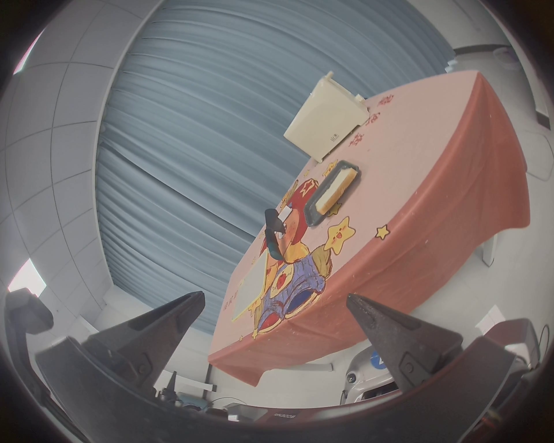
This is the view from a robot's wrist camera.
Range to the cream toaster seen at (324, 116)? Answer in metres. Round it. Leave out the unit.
0.34
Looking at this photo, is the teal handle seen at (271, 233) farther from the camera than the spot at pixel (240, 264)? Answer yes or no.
no
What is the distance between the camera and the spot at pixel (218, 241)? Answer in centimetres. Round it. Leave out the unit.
147
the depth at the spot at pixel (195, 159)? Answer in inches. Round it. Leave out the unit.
44
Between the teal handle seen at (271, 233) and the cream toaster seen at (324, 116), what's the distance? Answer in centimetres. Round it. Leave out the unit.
35
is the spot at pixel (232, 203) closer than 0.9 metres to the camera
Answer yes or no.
no
